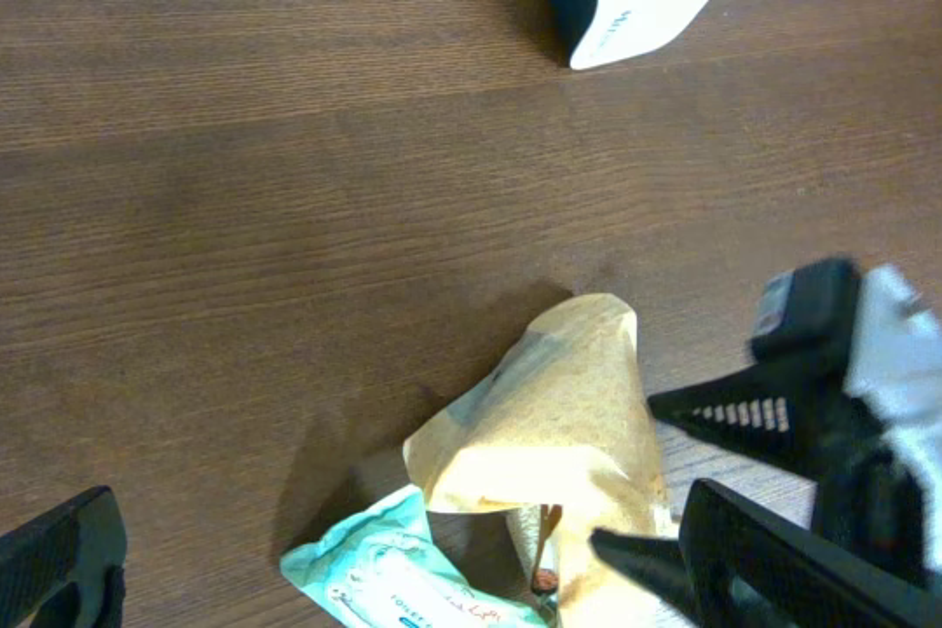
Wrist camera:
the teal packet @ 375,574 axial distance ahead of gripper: 4 in
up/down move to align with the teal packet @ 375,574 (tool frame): Down: 6 in
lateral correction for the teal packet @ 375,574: Left
